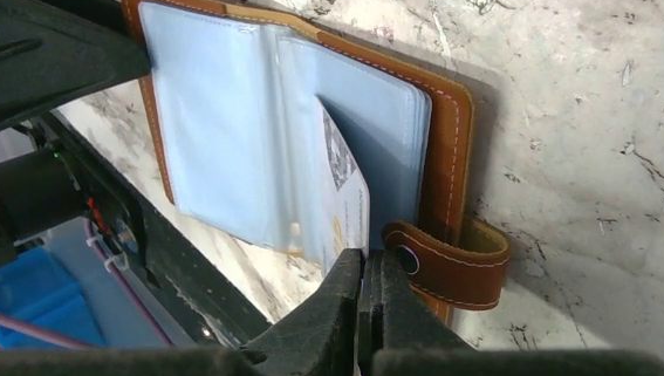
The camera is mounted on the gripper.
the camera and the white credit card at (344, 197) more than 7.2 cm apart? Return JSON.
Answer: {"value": true}
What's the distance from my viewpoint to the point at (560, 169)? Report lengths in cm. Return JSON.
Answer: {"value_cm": 11.7}
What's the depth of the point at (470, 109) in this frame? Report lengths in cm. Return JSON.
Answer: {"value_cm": 12.5}
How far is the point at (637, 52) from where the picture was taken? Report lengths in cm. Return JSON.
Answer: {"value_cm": 9.3}
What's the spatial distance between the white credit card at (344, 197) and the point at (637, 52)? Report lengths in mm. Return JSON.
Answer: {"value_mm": 91}
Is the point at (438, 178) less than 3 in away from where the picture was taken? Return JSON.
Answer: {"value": false}
